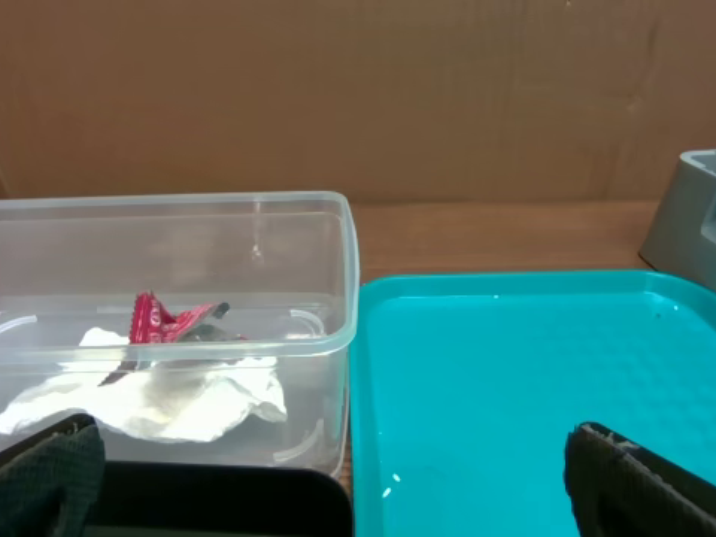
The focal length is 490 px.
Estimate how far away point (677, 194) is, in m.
0.44
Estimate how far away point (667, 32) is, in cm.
50.9
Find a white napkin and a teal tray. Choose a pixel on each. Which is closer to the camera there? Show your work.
White napkin: pixel (164, 404), depth ≈ 27.3 cm
Teal tray: pixel (503, 357), depth ≈ 35.8 cm
Depths: 27.3 < 35.8
Closer to the camera: white napkin
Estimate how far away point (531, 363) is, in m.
0.35
